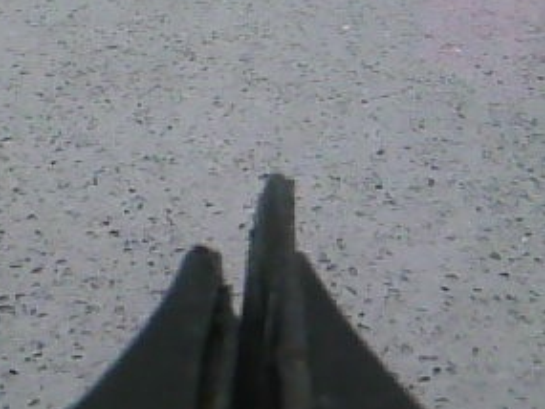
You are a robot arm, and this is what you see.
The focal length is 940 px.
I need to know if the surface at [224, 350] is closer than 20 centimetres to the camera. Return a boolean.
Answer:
True
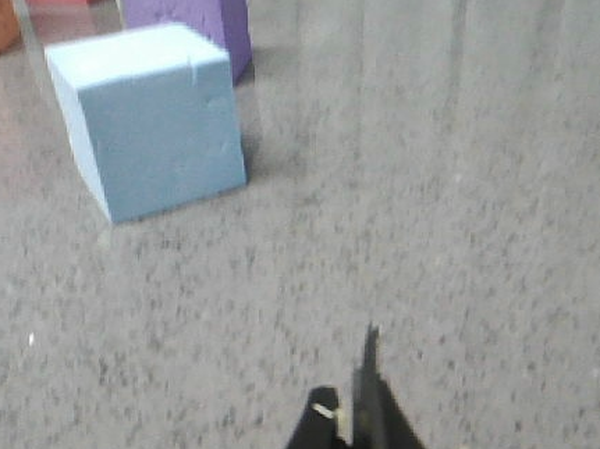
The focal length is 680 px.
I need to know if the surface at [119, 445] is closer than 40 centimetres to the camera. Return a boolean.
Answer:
True
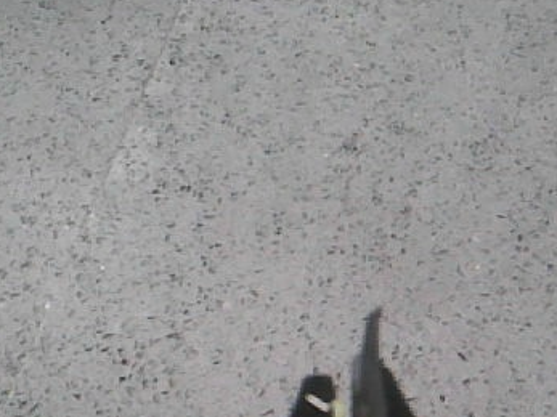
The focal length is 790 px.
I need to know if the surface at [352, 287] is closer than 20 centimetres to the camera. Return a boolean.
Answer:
False
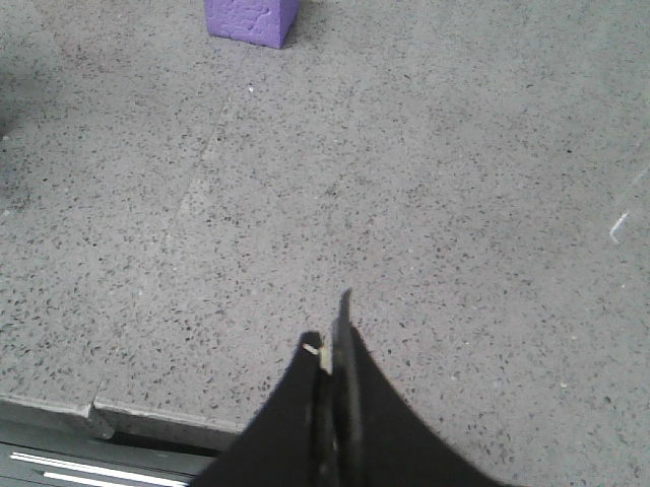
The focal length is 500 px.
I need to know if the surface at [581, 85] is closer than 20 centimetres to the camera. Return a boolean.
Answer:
False
